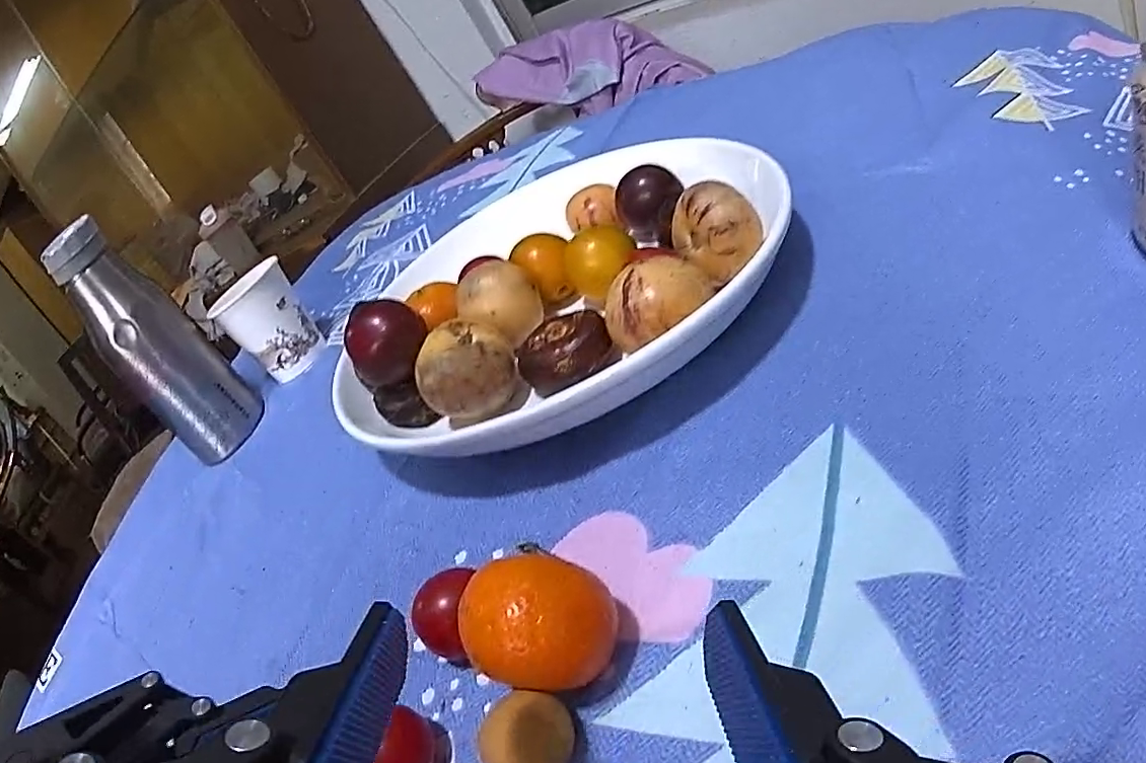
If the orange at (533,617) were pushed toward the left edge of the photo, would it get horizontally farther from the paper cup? No.
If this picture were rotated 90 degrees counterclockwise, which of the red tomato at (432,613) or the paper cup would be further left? The paper cup.
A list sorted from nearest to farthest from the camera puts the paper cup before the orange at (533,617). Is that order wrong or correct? Wrong.
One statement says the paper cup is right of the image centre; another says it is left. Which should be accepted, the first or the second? The second.
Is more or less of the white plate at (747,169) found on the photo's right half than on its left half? More.
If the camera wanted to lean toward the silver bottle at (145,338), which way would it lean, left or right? Left.
